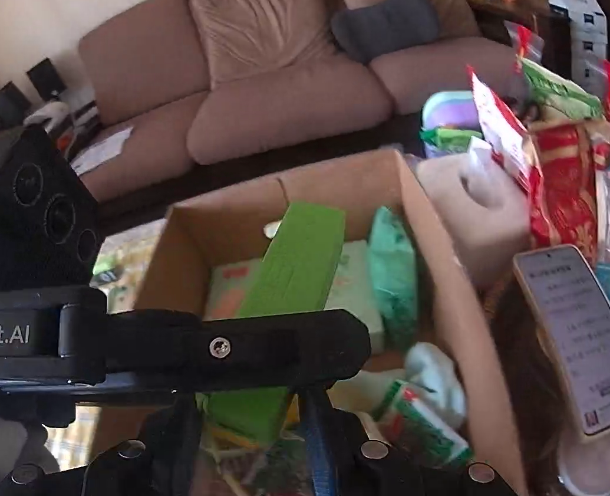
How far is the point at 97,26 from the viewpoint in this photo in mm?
1345

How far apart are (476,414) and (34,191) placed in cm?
29.0

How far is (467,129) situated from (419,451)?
0.437m

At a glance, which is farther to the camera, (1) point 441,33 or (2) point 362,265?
(1) point 441,33

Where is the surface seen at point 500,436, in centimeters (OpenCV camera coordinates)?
(12.1, 10.5, 17.1)

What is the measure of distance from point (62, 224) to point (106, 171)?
113.5 centimetres

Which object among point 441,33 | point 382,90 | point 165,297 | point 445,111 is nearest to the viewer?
point 165,297

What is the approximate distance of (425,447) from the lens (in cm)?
24.2

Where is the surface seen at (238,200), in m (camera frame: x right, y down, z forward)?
(-0.075, -0.055, 0.405)

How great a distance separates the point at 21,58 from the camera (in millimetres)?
1331

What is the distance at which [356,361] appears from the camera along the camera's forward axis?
0.094 meters

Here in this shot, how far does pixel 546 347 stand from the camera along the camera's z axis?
21.8 centimetres

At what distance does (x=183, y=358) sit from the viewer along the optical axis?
0.246ft

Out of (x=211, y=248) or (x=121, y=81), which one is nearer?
(x=211, y=248)

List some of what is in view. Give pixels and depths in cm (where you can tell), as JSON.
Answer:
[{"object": "phone", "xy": [579, 330]}, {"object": "tissue roll", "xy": [477, 206], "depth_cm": 37.4}, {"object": "brown sofa", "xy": [276, 70], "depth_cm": 129.0}]

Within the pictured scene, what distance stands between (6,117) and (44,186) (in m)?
2.011

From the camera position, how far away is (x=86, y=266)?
0.486ft

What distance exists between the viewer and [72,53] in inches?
55.11
